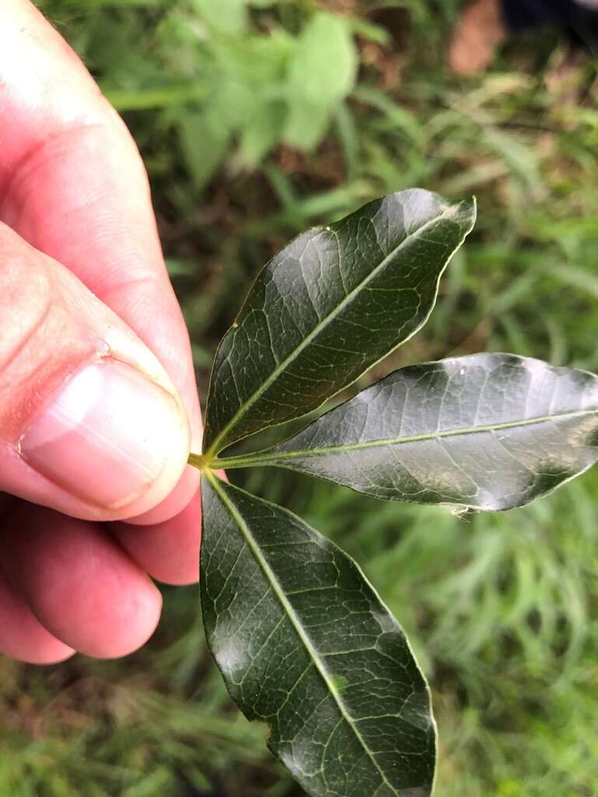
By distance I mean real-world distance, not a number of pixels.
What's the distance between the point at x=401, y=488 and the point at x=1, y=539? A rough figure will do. I get 74 millimetres.
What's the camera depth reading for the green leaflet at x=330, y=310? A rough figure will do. That's 117 millimetres.
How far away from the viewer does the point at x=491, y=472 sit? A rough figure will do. 115 millimetres or so.
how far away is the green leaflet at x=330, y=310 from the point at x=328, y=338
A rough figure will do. About 3 millimetres apart.
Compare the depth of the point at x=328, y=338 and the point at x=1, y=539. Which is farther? The point at x=1, y=539 is the more distant one.
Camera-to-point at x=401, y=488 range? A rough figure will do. Maybe 115 millimetres.
